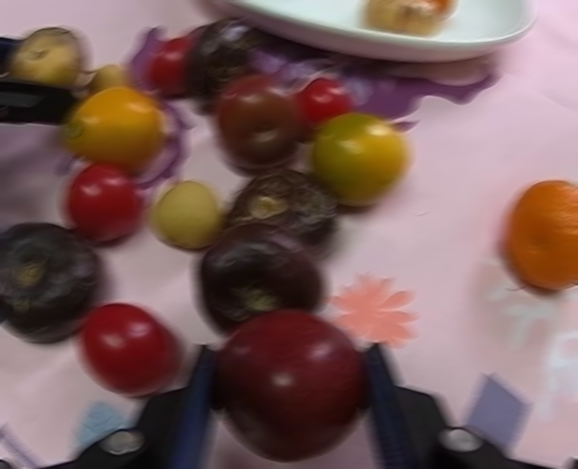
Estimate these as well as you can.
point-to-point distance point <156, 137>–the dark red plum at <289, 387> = 12.2 cm
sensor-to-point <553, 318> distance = 16.8 cm
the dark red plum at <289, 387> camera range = 9.4 cm
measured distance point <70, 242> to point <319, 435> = 11.2 cm
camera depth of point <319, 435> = 9.5 cm
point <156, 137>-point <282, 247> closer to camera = point <282, 247>
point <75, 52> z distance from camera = 17.0 cm
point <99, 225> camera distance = 16.0 cm
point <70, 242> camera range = 15.1 cm
